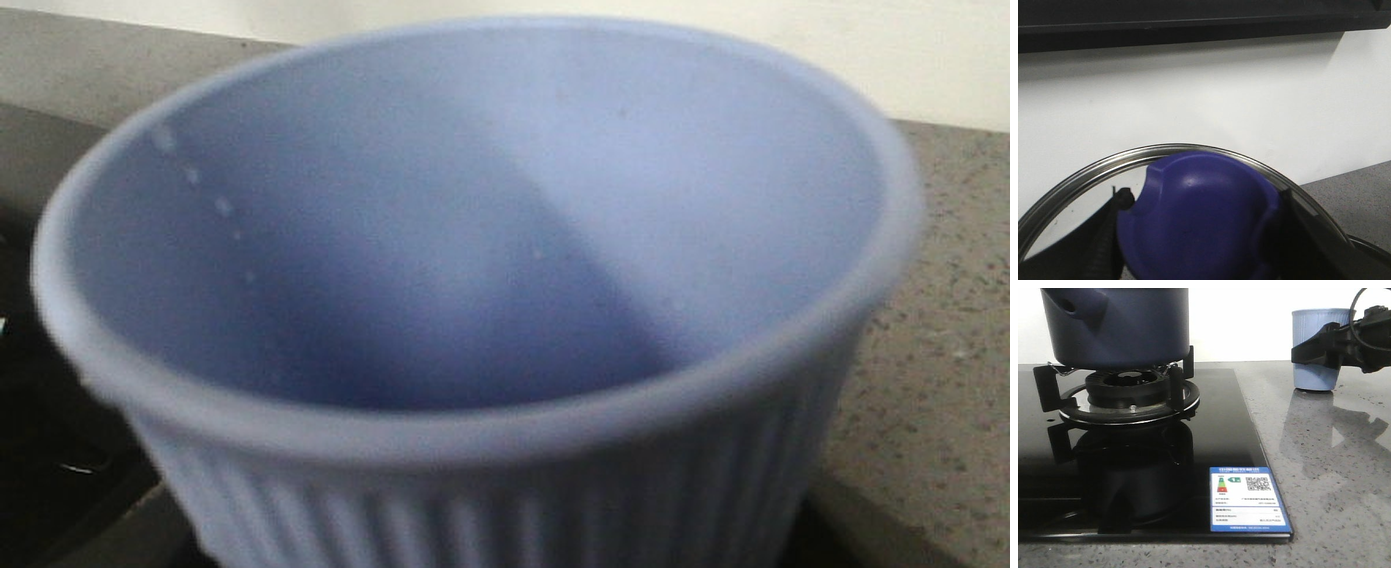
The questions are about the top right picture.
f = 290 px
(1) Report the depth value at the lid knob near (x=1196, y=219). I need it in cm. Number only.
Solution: 10.9
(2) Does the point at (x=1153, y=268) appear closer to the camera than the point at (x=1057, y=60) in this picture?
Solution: yes
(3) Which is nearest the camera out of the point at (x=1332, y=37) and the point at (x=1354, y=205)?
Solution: point at (x=1332, y=37)
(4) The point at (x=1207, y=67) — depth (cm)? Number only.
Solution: 37.2
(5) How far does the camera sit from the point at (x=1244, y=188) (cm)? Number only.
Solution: 11.6
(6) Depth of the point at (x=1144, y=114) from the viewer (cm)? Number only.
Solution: 36.9
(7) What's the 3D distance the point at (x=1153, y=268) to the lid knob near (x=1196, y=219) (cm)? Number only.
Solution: 2.5
